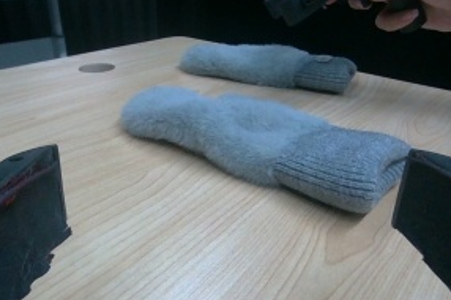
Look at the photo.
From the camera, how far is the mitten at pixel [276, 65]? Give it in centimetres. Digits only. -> 41.2
